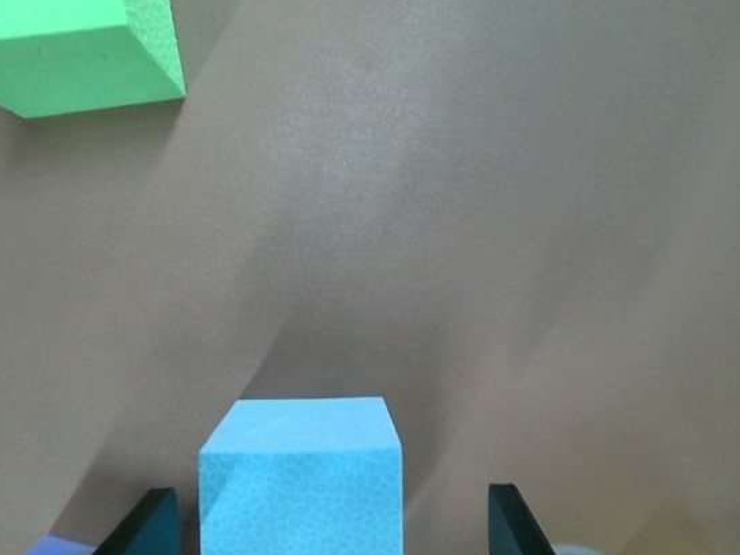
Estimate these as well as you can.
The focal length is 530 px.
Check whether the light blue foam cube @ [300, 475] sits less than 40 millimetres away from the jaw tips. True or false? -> True
